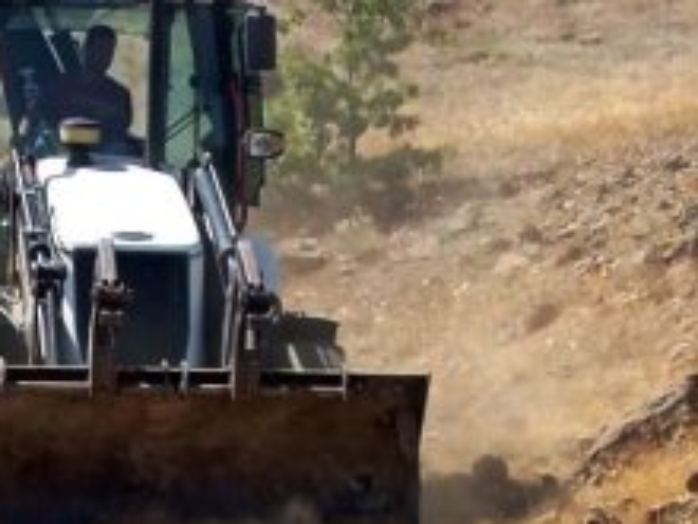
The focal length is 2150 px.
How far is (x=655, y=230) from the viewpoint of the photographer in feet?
73.9

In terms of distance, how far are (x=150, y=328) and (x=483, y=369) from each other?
27.7ft

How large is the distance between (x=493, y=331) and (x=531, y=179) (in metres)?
6.07

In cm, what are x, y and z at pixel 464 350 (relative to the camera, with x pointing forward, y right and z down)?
(2222, 119, 92)

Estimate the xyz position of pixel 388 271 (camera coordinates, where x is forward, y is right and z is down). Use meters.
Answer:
(26.64, 0.49, 0.12)

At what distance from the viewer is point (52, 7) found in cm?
1406

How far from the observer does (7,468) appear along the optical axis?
12.2 m

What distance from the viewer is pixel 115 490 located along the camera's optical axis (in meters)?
12.4

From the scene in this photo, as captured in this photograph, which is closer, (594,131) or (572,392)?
(572,392)

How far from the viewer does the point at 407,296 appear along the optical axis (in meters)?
25.2

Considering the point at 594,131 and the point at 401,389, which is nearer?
the point at 401,389

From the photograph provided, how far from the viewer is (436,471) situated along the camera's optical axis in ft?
54.4

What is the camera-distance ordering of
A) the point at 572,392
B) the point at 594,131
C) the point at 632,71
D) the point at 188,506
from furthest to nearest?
the point at 632,71 → the point at 594,131 → the point at 572,392 → the point at 188,506

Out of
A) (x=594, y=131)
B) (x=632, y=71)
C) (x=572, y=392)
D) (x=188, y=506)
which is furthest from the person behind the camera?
(x=632, y=71)

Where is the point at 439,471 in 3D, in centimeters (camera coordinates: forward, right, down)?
(1657, 69, 161)

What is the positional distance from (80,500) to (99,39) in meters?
3.38

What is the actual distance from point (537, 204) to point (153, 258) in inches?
551

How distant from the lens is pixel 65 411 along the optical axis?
477 inches

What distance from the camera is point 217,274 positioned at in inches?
516

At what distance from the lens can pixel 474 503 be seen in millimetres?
15426

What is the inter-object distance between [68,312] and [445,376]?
8.99 meters

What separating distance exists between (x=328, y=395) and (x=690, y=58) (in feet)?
93.2

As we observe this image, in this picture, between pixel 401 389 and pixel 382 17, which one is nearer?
pixel 401 389
